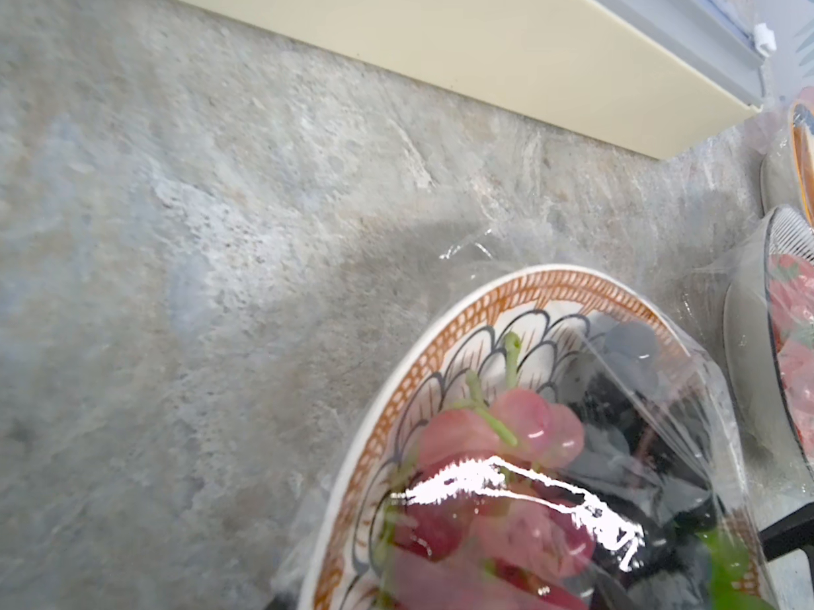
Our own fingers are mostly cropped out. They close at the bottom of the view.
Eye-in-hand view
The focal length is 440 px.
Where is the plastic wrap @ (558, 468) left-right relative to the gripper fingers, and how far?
2.7 centimetres to the right
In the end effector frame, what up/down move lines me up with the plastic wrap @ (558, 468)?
0.8 centimetres up
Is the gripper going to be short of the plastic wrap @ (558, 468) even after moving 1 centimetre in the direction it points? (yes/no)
Yes
